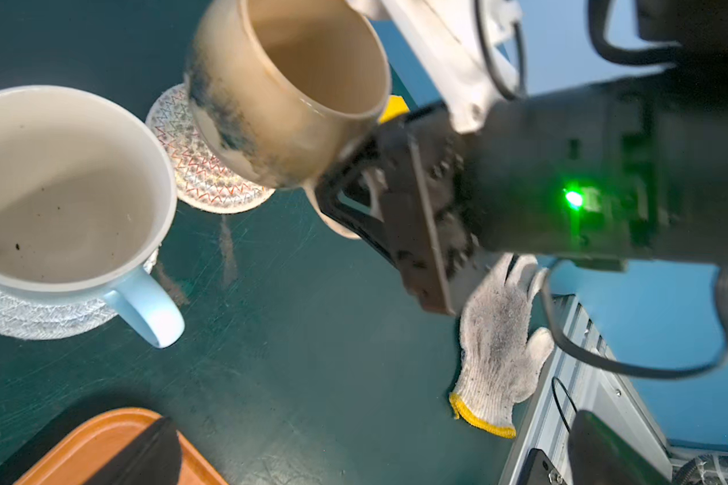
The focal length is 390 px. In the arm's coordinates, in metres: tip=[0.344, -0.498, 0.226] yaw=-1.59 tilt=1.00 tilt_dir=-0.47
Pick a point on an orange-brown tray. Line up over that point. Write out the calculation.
Orange-brown tray: at (99, 439)
Going straight down, the gripper lands at: (189, 398)
Gap right in the image ~ -0.046 m
Gap up in the image ~ -0.018 m
Image right, in the arm's axes = (cos(yaw), sin(yaw)) = (cos(-1.59), sin(-1.59)) = (-0.019, -1.000)
Image up, in the arm's axes = (-sin(yaw), cos(yaw)) = (1.000, -0.019)
Move = gap right * image right + gap up * image up = -0.046 * (-0.019, -1.000) + (-0.018) * (1.000, -0.019) = (-0.017, 0.046) m
Target = tip + move = (0.344, -0.498) + (-0.017, 0.046) = (0.327, -0.452) m
Distance to move = sqrt((-0.017)**2 + 0.046**2) = 0.049 m
Lined up to begin with (within 0.02 m)? 0.049 >= 0.02, so no
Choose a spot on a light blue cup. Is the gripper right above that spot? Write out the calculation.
Light blue cup: at (53, 164)
Going straight down, the gripper lands at: (189, 398)
Gap right in the image ~ -0.096 m
Gap up in the image ~ 0.111 m
Image right, in the arm's axes = (cos(yaw), sin(yaw)) = (cos(-1.59), sin(-1.59)) = (-0.019, -1.000)
Image up, in the arm's axes = (-sin(yaw), cos(yaw)) = (1.000, -0.019)
Move = gap right * image right + gap up * image up = -0.096 * (-0.019, -1.000) + 0.111 * (1.000, -0.019) = (0.113, 0.094) m
Target = tip + move = (0.344, -0.498) + (0.113, 0.094) = (0.457, -0.404) m
Distance to move = sqrt(0.113**2 + 0.094**2) = 0.147 m
Lined up (within 0.02 m)? 0.147 >= 0.02, so no
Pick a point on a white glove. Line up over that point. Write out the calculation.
White glove: at (502, 357)
Going straight down, the gripper lands at: (189, 398)
Gap right in the image ~ 0.302 m
Gap up in the image ~ 0.029 m
Image right, in the arm's axes = (cos(yaw), sin(yaw)) = (cos(-1.59), sin(-1.59)) = (-0.019, -1.000)
Image up, in the arm's axes = (-sin(yaw), cos(yaw)) = (1.000, -0.019)
Move = gap right * image right + gap up * image up = 0.302 * (-0.019, -1.000) + 0.029 * (1.000, -0.019) = (0.023, -0.303) m
Target = tip + move = (0.344, -0.498) + (0.023, -0.303) = (0.367, -0.801) m
Distance to move = sqrt(0.023**2 + (-0.303)**2) = 0.304 m
Lined up to begin with (within 0.02 m)? 0.304 >= 0.02, so no
